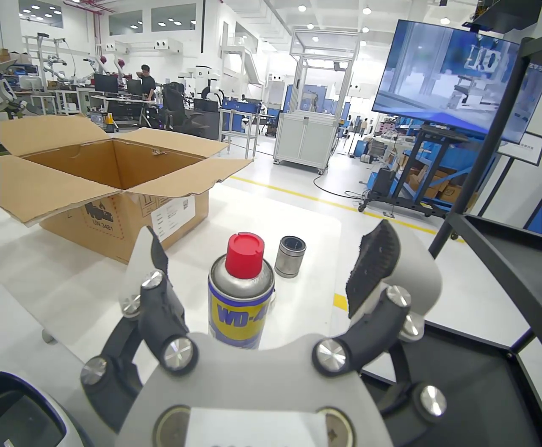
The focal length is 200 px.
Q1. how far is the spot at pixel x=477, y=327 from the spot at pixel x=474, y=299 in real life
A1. approx 11.9 in

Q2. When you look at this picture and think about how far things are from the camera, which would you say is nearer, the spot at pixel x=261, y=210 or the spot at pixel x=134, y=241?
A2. The spot at pixel x=134, y=241 is closer.

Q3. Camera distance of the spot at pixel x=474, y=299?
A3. It's roughly 51.6 in from the lens.

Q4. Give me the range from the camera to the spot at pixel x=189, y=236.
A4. Roughly 18.6 in from the viewpoint.

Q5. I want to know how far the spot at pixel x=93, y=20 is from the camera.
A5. 205.6 in, roughly.

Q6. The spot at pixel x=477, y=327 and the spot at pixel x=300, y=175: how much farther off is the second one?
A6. It's 89.7 in deeper.

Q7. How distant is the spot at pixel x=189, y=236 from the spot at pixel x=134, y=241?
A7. The distance is about 5.7 in.

